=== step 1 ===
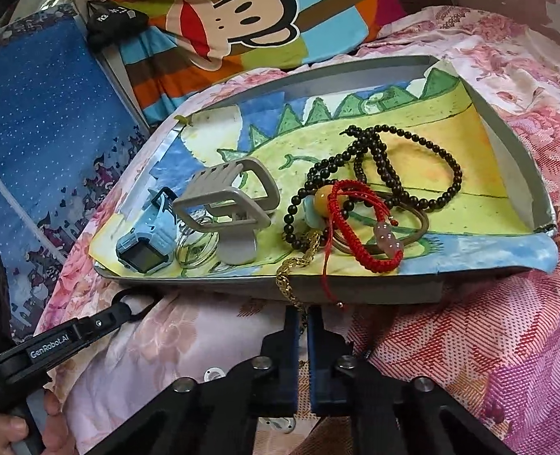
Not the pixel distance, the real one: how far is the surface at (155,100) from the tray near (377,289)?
~145.4 cm

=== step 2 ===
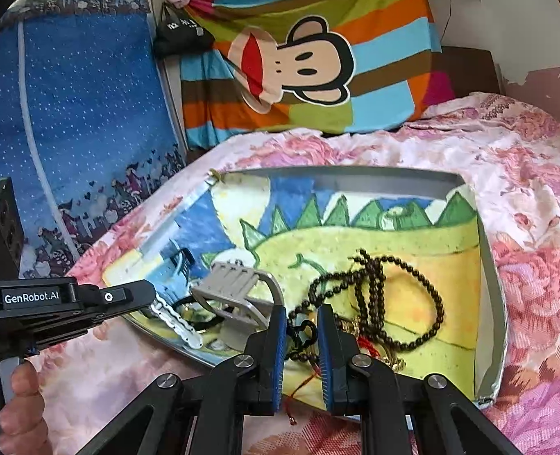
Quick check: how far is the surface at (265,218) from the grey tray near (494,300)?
I'd say 25.2 cm.

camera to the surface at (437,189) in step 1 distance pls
Its depth is about 13.0 cm.

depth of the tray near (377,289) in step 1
It's about 10.6 cm away.

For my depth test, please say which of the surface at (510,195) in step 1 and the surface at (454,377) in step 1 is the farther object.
That would be the surface at (510,195) in step 1.

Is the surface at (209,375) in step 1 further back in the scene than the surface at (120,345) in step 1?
no

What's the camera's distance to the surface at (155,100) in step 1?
About 113.1 cm.

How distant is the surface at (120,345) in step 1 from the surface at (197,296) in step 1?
My estimate is 10.2 cm.

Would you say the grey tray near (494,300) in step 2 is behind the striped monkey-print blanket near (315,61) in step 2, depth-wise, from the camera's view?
no

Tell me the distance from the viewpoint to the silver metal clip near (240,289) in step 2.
Depth: 15.0 cm.

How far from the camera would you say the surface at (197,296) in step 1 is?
15.8 cm, roughly.

